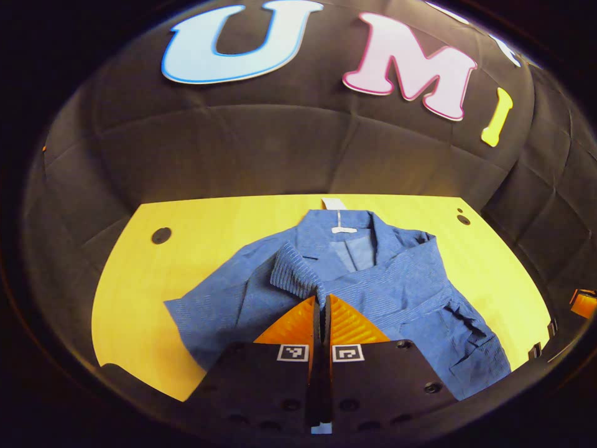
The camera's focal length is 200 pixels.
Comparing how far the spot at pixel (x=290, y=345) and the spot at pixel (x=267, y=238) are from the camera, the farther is the spot at pixel (x=267, y=238).
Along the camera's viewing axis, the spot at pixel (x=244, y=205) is 508 mm out.
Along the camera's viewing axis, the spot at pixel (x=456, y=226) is 467 mm out.
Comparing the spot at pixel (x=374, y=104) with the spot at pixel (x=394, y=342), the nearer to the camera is the spot at pixel (x=394, y=342).
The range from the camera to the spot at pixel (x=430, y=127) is 392 mm.
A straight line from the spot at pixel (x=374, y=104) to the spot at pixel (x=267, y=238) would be 420 mm long.
